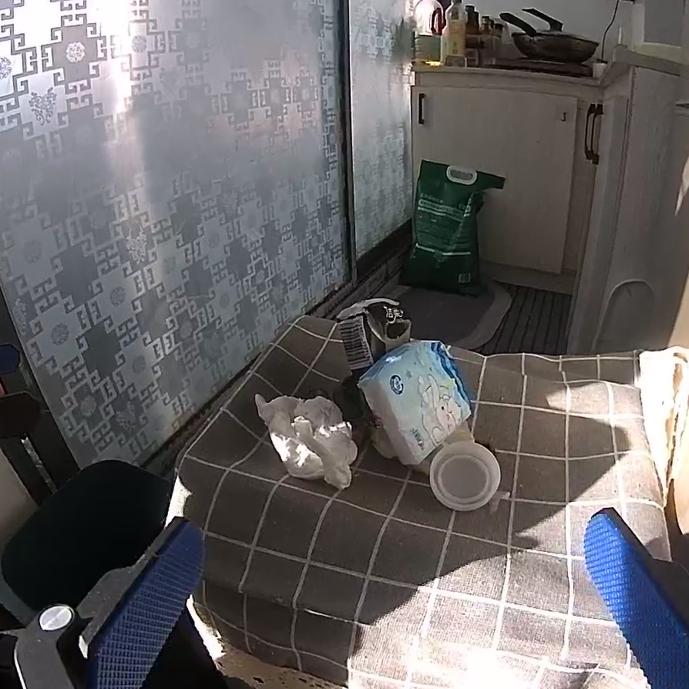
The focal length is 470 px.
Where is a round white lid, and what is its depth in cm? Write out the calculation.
Pixel: (465, 476)
Opposite edges: (438, 450), (489, 501)
Size in the image = √((489 - 438)² + (501 - 450)²) = 72 px
Physical size ≈ 4.1 cm
Depth = focal length · physical size / size in the image = 470 · 4.1 / 72 = 26.8 cm
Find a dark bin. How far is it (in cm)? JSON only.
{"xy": [85, 538], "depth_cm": 49.3}
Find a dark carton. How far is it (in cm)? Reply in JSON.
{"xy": [367, 334], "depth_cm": 27.6}
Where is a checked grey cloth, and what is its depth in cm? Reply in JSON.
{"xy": [471, 569], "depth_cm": 21.0}
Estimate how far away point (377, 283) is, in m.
1.449
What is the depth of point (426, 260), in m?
1.481
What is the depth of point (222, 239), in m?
0.774
